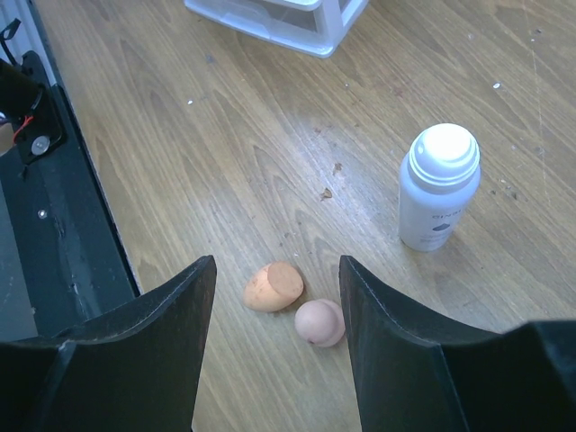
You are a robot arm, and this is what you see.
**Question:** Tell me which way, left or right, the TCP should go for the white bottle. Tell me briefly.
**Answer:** Right, that's it.

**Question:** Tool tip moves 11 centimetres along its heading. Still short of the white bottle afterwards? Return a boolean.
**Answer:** False

